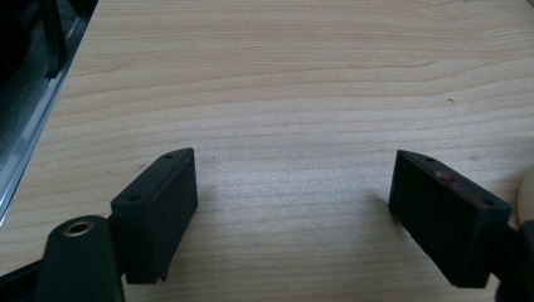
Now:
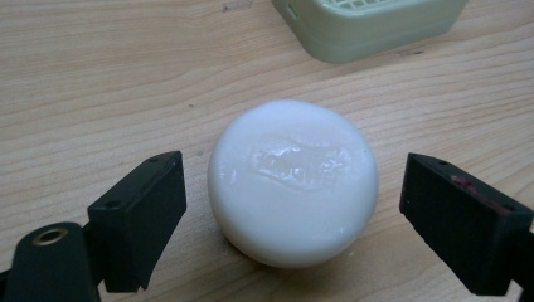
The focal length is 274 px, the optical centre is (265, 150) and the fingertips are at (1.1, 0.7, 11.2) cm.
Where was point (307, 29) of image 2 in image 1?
out of view
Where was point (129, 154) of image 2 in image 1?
[388, 141]
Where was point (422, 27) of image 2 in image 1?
out of view
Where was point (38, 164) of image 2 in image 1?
[292, 132]
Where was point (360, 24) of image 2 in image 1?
out of view
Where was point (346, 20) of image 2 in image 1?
out of view
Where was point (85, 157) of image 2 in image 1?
[340, 135]
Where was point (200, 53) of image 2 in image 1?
[448, 43]
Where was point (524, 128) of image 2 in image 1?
out of view
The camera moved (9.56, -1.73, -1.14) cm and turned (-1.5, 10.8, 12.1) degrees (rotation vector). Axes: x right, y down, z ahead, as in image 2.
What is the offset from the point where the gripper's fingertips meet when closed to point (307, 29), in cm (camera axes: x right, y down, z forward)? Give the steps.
In image 1: out of view, so can't triangulate
Depth ~ 16.1 cm
Right of the camera = (x - centre x) * depth / focal length = (307 - 265) * 16.1 / 274 = 2.5 cm
Down from the camera = (y - centre y) * depth / focal length = (29 - 150) * 16.1 / 274 = -7.1 cm
From the fingertips = (right, down, depth) - fingertips = (2.5, -7.1, 16.1) - (1.1, 0.7, 11.2) = (1.4, -7.8, 4.9) cm
Between the fingers? no
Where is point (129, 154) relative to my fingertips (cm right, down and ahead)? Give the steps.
In image 1: (388, 141)
Lens distortion: small
Corrected for the turn = (388, 141) rotated by (1.5, -10.8, -12.1) degrees = (326, 116)
Parallax in x = 326 - 129 = 197 px
Pixels from centre = 326 - 265 = 61 px
Depth = (focal length * move right - pixels from centre * move ahead) / parallax = (274 * 9.56 - 61 * (-1.14)) / 197 = (2619.44 - (-69.54)) / 197 = 2688.98 / 197 = 13.6 cm
Right of the camera = (x - centre x) * depth / focal length = (129 - 265) * 13.6 / 274 = -6.8 cm
Down from the camera = (y - centre y) * depth / focal length = (154 - 150) * 13.6 / 274 = 0.2 cm
From the fingertips = (right, down, depth) - fingertips = (-6.8, 0.2, 13.6) - (1.1, 0.7, 11.2) = (-7.9, -0.5, 2.4) cm
Between the fingers? no
